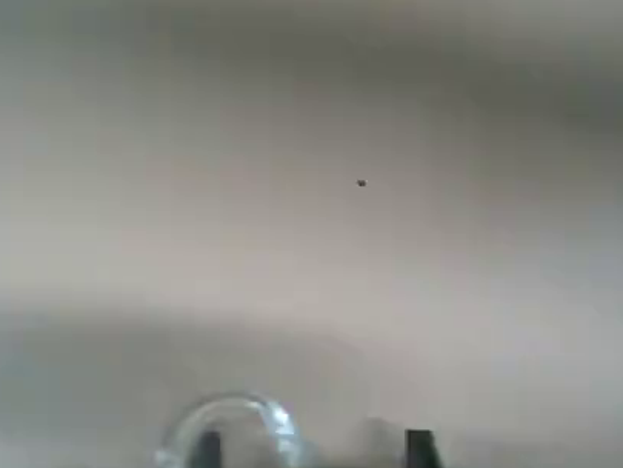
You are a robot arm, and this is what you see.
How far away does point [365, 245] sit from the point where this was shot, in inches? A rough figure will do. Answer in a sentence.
Measured from the camera, point [365, 245] is 8 in away.
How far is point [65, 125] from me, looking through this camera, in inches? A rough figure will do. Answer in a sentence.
The camera sees point [65, 125] at a depth of 10 in.
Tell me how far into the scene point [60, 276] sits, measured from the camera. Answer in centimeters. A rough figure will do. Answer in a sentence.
Point [60, 276] has a depth from the camera of 21 cm.
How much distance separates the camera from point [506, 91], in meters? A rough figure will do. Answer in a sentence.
The camera is separated from point [506, 91] by 0.26 m.
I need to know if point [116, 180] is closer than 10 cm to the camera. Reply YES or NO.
NO
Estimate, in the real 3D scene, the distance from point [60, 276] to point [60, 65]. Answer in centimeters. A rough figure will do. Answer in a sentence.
Point [60, 276] and point [60, 65] are 10 cm apart.
